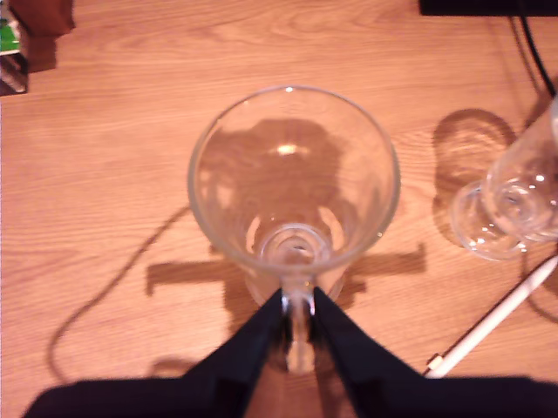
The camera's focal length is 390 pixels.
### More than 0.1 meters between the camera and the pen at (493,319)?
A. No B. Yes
B.

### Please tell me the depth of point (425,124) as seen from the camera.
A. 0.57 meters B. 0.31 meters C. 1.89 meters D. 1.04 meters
B.

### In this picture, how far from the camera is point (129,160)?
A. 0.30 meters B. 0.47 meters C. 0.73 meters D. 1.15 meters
A.

